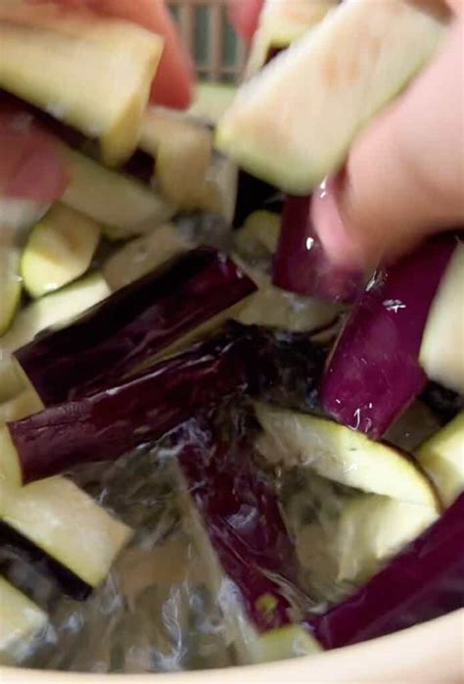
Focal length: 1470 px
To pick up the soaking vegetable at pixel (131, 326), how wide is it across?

That'd be about 0.7 inches.

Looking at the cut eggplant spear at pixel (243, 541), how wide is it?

Approximately 0.8 inches.

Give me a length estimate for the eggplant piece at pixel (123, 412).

I'd guess 2.4 inches.

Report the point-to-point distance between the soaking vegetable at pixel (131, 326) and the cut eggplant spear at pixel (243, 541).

I get 2.2 inches.

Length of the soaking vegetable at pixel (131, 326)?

Maybe 2.2 inches.

